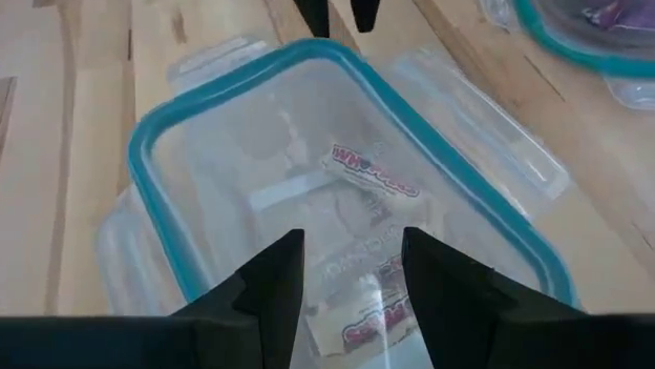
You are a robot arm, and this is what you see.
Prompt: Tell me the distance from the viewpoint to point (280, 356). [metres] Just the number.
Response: 0.074

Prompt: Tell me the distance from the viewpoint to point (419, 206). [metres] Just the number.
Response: 0.207

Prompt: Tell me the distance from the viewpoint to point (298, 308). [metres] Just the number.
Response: 0.092

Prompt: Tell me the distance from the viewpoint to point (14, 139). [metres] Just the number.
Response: 0.234

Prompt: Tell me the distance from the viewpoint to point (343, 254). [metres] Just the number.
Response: 0.194

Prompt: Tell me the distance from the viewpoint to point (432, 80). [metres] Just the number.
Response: 0.262

